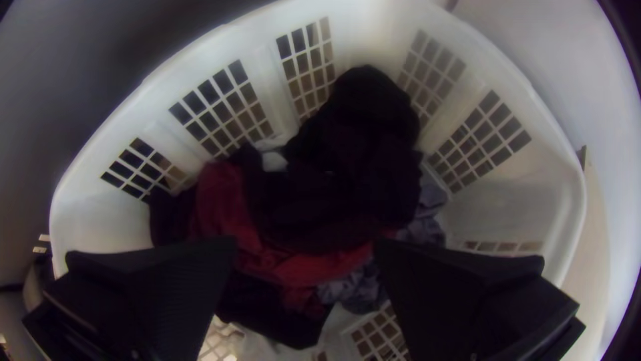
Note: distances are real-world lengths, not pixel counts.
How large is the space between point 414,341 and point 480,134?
0.287m

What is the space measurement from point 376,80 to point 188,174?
0.307 metres

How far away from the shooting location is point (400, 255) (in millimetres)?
83

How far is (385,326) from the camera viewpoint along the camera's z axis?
29.7 centimetres

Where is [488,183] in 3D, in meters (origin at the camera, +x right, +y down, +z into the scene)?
(0.268, -0.002, 0.257)

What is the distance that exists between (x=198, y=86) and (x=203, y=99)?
0.021 m

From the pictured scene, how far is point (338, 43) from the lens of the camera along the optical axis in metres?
0.280

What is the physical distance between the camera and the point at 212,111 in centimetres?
25.9

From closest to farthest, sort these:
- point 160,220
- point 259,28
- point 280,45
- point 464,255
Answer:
1. point 464,255
2. point 259,28
3. point 280,45
4. point 160,220

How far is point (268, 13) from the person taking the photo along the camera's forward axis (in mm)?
195

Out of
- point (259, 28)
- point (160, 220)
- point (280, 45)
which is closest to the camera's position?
point (259, 28)

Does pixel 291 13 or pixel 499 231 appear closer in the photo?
pixel 291 13

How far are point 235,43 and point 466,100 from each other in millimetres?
287

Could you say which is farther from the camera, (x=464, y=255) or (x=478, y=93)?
(x=478, y=93)

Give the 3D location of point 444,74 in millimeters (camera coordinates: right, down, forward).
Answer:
(182, -144, 234)

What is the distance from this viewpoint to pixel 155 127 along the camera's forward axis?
21.9 centimetres

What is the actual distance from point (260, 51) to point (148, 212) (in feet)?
0.897

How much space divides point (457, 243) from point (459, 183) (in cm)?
10.3

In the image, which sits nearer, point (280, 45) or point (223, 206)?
point (280, 45)

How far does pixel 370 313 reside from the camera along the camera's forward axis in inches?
12.49

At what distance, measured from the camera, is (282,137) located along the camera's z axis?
0.369 meters

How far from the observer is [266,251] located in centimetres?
25.4

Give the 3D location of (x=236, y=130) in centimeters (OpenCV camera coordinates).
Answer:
(-9.6, -7.8, 31.2)
